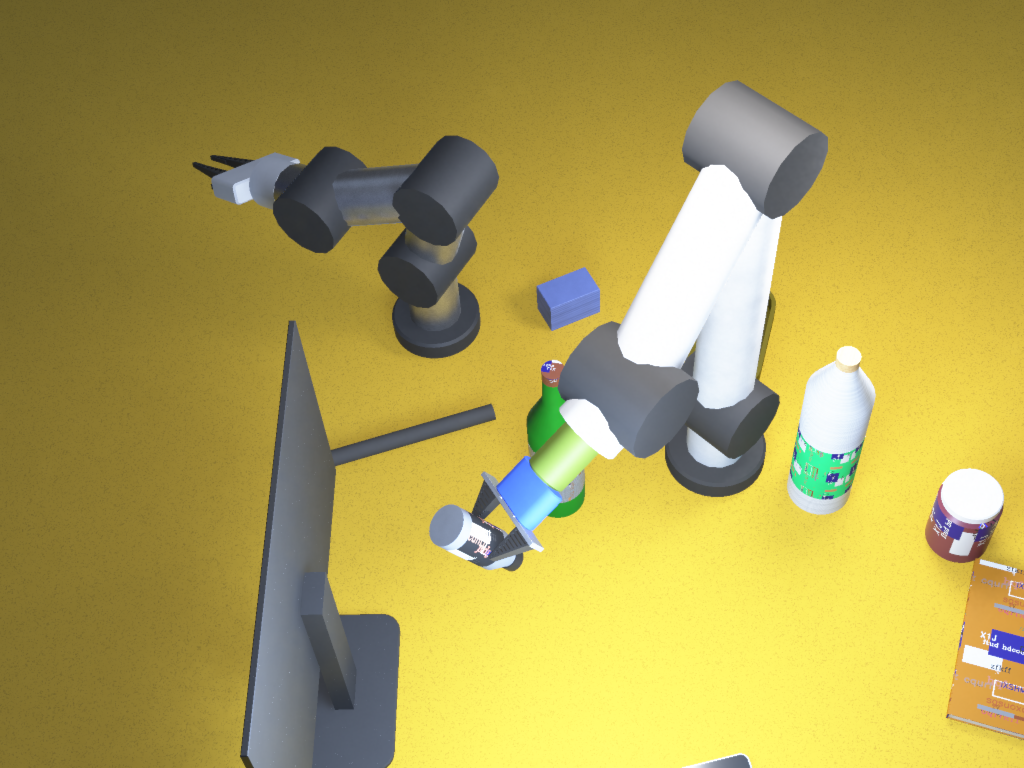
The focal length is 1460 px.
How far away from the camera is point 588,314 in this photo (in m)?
2.264

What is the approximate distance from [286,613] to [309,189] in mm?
655

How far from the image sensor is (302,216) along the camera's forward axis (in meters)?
2.016

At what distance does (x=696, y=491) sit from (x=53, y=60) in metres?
1.459

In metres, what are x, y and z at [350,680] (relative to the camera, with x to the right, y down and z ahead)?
(-0.207, 0.379, 1.874)

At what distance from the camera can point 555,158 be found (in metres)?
2.470

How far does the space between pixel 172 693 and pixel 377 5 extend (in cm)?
137.7

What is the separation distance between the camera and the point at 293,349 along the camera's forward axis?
5.549 ft

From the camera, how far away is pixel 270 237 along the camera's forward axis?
2397 millimetres

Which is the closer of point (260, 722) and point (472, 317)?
point (260, 722)

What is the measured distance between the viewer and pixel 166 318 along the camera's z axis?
2307 millimetres

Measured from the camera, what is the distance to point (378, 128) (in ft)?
8.309

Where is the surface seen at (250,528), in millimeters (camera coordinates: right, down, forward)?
(-371, 205, 2076)

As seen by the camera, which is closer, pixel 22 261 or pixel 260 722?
pixel 260 722

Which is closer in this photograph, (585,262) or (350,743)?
(350,743)

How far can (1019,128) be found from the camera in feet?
8.069

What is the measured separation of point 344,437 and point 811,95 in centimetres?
102.6

